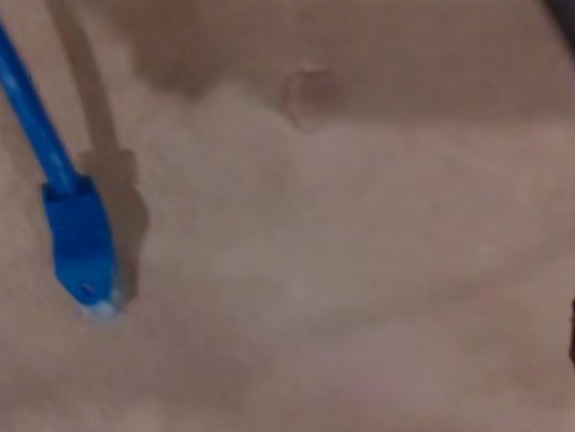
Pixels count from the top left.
Question: What is the distance between the camera and the spot at (252, 350)?
1: 31.2 cm
2: 17.6 cm
Answer: 2: 17.6 cm

Question: How far apart, point to point, are the spot at (399, 169) and the spot at (518, 38)?
1: 1.8 cm
2: 4.0 cm
3: 8.8 cm
Answer: 2: 4.0 cm

Question: Estimate the camera's range to the spot at (22, 261).
1: 44.6 cm
2: 16.1 cm
3: 26.8 cm
4: 9.7 cm
Answer: 2: 16.1 cm

Question: Depth reading at the spot at (268, 350)?
1: 1.7 cm
2: 17.7 cm
3: 3.7 cm
4: 8.1 cm
Answer: 2: 17.7 cm

Question: Which one's further back, the spot at (543, 356) or the spot at (399, 169)?
1: the spot at (399, 169)
2: the spot at (543, 356)
Answer: 2: the spot at (543, 356)

Question: What distance is the spot at (371, 293) from the camera at?
1: 8.9 cm
2: 17.4 cm
Answer: 2: 17.4 cm

Question: Give me the range from the camera to the spot at (518, 38).
1: 8.7 cm
2: 15.3 cm
Answer: 2: 15.3 cm

Question: Straight-line distance, the spot at (268, 350) to the spot at (22, 261)?
1: 1.8 cm
2: 12.8 cm
3: 3.5 cm
4: 6.7 cm
Answer: 4: 6.7 cm

